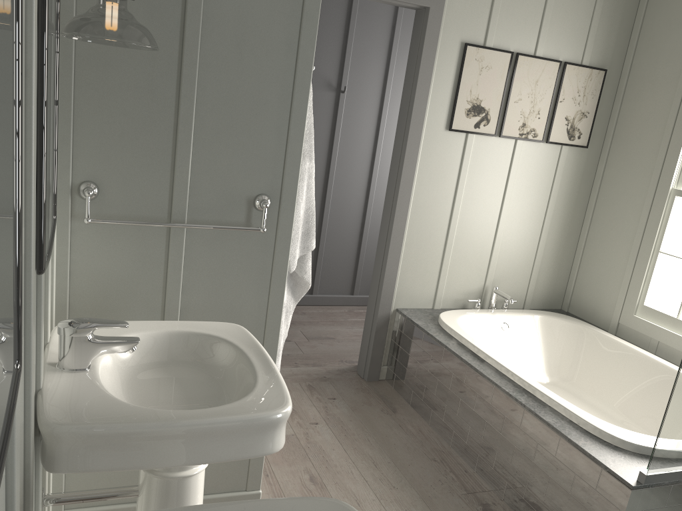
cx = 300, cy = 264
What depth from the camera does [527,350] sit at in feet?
11.5

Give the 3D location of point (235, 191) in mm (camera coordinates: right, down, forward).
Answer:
(-210, -238, 1922)

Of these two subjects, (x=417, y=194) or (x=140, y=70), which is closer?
(x=140, y=70)

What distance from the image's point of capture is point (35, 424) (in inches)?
50.1

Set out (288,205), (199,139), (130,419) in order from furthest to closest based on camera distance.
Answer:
(288,205) > (199,139) > (130,419)

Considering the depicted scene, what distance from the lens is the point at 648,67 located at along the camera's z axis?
337cm

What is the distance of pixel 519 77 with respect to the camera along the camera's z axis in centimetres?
330

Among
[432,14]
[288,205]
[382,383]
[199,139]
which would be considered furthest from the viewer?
[382,383]

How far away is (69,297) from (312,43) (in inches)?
43.6

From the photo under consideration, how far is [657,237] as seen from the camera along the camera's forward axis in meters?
3.29

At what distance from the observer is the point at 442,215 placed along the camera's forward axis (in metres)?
3.41

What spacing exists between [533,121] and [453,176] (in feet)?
1.91

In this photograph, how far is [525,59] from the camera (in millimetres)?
3274

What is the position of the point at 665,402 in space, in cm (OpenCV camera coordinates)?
(183, 69, 295)

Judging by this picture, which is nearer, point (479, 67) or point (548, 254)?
point (479, 67)

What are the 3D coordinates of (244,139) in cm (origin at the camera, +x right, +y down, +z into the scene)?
(-18, -40, 188)

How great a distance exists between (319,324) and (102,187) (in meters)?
2.79

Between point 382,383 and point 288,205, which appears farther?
point 382,383

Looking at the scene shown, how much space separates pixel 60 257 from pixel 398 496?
1.69 meters

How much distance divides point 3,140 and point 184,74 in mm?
1300

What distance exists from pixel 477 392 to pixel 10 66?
2.58m

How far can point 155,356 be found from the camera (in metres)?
1.62

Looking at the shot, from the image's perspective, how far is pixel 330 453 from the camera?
9.05ft
